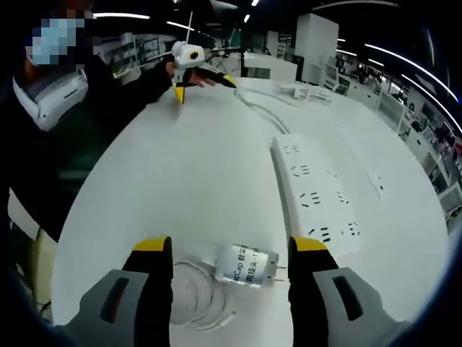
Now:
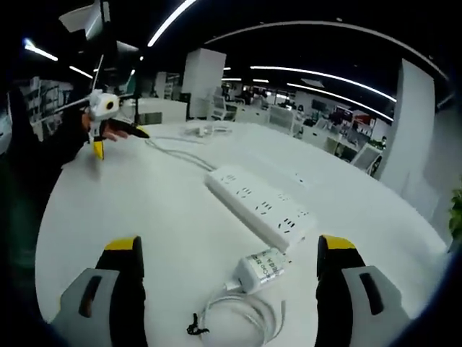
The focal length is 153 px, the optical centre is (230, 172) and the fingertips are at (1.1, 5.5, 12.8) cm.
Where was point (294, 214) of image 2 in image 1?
[339, 227]
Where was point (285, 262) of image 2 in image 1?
[266, 277]
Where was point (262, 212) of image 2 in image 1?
[305, 203]
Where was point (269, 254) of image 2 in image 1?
[260, 257]
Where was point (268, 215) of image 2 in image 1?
[309, 210]
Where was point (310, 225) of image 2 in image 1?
[351, 250]
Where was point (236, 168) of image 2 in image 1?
[310, 139]
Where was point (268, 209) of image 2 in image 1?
[314, 203]
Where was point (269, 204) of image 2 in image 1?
[318, 198]
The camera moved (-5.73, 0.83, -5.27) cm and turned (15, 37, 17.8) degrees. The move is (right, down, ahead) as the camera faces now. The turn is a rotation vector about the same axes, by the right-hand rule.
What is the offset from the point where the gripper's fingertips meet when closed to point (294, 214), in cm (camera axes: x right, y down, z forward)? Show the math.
Same point in image 1: (339, 227)
Lens distortion: too large to triangulate
Depth by eye ≈ 21.3 cm
Right of the camera ≈ 9.8 cm
Down from the camera ≈ 6.3 cm
From the fingertips = (right, down, depth) - fingertips = (9.8, 6.3, 21.3) - (1.1, 5.5, 12.8) = (8.7, 0.8, 8.5) cm
If I closed now, would that point be between the fingertips? no
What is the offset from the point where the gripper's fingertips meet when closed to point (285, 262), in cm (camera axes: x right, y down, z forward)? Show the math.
Same point in image 1: (266, 277)
Lens distortion: noticeable, but triangulation still works here
Without the rotation = (266, 277) rotated by (-15, -37, -17.8) degrees = (208, 344)
Parallax in y = 344 - 262 = 82 px
Pixels from centre = 344 - 172 = 172 px
Depth = (focal length × move down - pixels from centre × move ahead) / parallax = (153 × 0.83 - 172 × (-5.27)) / 82 = (126.99 - (-906.44)) / 82 = 1033.43 / 82 = 12.6 cm
Right of the camera ≈ 5.4 cm
Down from the camera ≈ 8.9 cm
From the fingertips = (right, down, depth) - fingertips = (5.4, 8.9, 12.6) - (1.1, 5.5, 12.8) = (4.3, 3.4, -0.2) cm
If I closed now, would that point be between the fingertips? no
